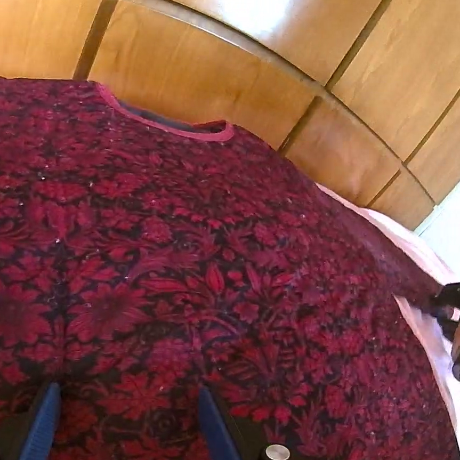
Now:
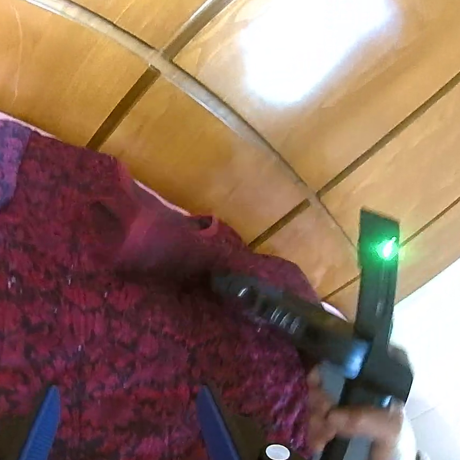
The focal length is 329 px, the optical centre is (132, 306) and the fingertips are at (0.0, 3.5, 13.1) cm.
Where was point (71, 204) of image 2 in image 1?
[45, 122]
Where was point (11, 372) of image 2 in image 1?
out of view
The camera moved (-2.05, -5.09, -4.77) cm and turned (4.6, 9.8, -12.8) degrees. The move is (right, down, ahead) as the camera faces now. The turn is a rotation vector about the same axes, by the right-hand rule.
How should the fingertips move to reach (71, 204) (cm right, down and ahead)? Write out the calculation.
Same point in image 1: (45, 122)
Lens distortion: too large to triangulate
Depth ≈ 25.0 cm
Right of the camera ≈ -4.8 cm
Down from the camera ≈ -8.0 cm
From the fingertips = (right, down, depth) - fingertips = (-4.8, -8.0, 25.0) - (0.0, 3.5, 13.1) = (-4.8, -11.5, 11.9) cm
Is that point where the fingertips would close? no
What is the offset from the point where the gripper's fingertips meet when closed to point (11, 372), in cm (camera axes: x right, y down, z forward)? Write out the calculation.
Same point in image 1: out of view, so can't triangulate
Depth ≈ 15.0 cm
Right of the camera ≈ -5.9 cm
Down from the camera ≈ 3.2 cm
From the fingertips = (right, down, depth) - fingertips = (-5.9, 3.2, 15.0) - (0.0, 3.5, 13.1) = (-5.9, -0.3, 1.9) cm
Is that point where the fingertips would close? no
